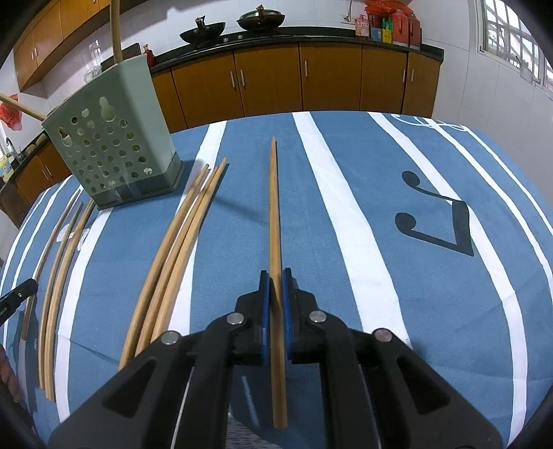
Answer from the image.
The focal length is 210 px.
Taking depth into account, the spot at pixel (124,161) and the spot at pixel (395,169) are 0.28 metres apart.
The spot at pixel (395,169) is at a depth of 0.20 metres.
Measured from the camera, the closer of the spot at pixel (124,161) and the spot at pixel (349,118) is the spot at pixel (124,161).
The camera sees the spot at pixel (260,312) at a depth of 0.08 metres.
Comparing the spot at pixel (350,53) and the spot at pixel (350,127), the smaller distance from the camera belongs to the spot at pixel (350,127).
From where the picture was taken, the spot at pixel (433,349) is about 0.09 metres away.
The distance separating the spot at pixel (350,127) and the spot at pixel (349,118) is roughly 0.04 metres.
